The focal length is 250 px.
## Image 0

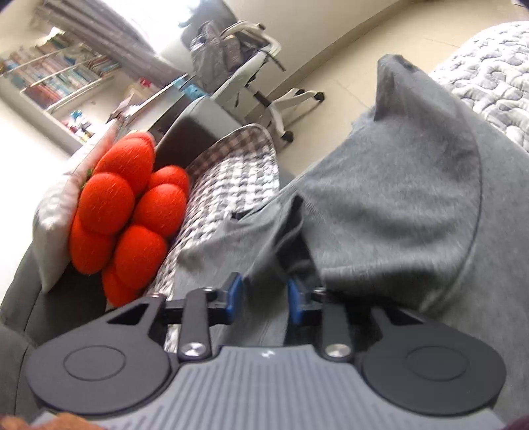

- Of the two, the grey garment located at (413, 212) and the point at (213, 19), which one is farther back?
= point at (213, 19)
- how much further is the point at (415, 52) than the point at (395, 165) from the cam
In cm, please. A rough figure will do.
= 74
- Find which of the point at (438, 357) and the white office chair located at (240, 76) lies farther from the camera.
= white office chair located at (240, 76)
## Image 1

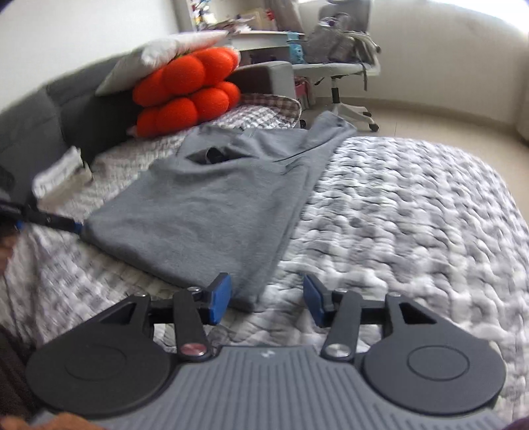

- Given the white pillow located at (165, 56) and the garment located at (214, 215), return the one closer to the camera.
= garment
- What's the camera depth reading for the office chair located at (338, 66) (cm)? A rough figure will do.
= 118
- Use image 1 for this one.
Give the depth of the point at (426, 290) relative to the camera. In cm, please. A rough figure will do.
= 14
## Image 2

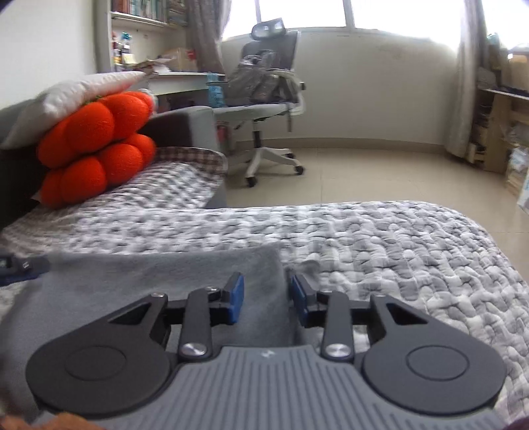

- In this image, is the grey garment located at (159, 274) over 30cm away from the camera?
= No.
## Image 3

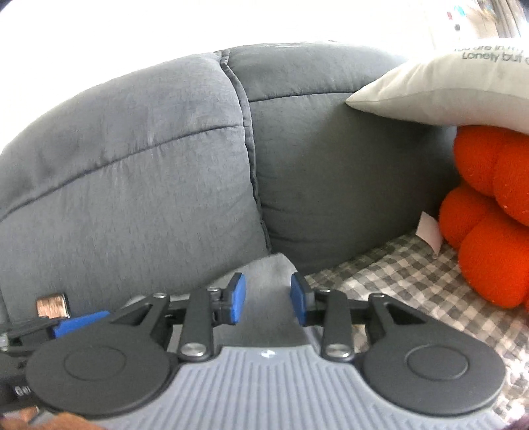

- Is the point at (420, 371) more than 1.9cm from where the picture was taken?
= Yes.
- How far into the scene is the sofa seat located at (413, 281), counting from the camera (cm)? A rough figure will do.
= 30
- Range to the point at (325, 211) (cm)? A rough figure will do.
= 37
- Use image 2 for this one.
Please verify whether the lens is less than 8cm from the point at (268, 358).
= Yes.
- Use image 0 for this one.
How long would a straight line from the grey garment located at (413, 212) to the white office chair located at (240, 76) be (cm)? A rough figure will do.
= 120
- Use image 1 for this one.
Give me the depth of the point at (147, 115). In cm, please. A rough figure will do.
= 67
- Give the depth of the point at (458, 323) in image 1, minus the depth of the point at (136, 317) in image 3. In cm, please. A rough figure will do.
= 3
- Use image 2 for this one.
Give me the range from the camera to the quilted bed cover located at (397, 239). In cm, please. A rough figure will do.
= 23
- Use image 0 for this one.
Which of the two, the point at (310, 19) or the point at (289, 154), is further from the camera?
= point at (310, 19)
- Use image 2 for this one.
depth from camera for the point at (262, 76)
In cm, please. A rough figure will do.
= 131
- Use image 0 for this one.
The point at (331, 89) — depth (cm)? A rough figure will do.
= 130
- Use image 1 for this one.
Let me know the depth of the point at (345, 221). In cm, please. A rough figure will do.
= 21
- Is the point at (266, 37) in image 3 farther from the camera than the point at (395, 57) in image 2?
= No.
